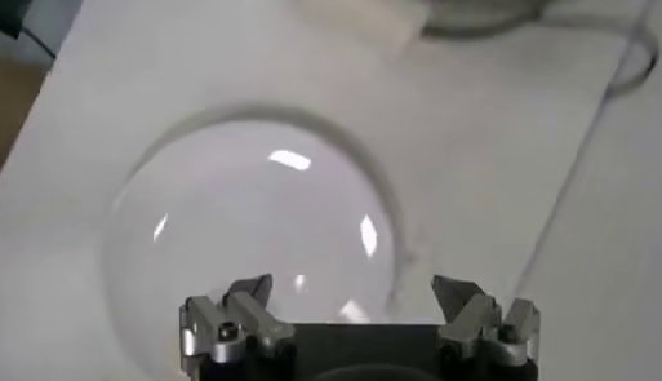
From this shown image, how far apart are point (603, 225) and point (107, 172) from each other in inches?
21.78

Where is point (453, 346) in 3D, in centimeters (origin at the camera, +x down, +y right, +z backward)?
(5.4, 4.3, -14.7)

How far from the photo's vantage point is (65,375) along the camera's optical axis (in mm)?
447

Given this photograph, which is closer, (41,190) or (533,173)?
(41,190)

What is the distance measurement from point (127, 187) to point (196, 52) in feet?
0.520

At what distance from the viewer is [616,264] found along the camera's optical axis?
0.494 meters

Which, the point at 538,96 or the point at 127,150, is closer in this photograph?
the point at 127,150

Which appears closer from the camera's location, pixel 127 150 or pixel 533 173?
pixel 127 150

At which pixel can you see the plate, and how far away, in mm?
(239, 229), 460 mm

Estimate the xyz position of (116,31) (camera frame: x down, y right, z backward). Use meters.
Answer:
(-0.162, -0.219, -0.428)

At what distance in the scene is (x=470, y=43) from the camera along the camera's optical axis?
1.599ft

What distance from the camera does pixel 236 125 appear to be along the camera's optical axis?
17.53 inches

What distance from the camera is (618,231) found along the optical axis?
492 mm

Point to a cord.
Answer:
[651,62]

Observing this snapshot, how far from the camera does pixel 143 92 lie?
1.431ft

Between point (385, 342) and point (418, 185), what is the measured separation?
35.1 cm

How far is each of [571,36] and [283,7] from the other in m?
0.348

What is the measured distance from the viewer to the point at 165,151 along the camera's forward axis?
0.438m

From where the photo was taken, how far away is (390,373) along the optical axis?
13.7cm
